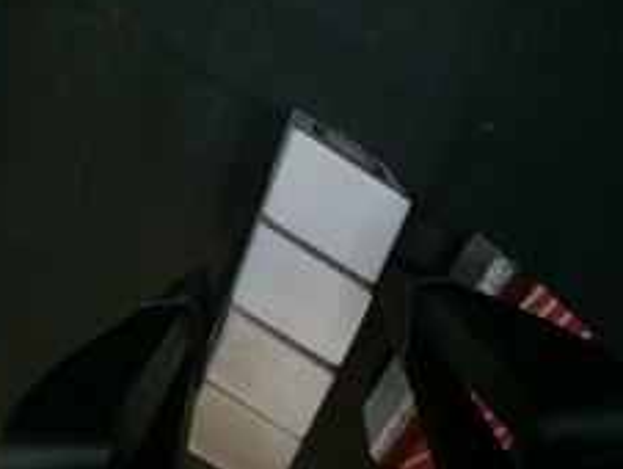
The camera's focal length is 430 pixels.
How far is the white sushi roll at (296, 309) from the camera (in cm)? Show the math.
Physical size ≈ 3.9 cm
Edge pixels: (232, 283), (354, 333)
Size in pixels = sqrt((354 - 232)^2 + (333 - 283)^2) = 132 px
Depth = focal length * physical size / size in pixels = 430 * 3.9 / 132 = 12.7 cm
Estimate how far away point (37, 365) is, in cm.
18.9
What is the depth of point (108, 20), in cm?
15.0
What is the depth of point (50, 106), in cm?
15.9
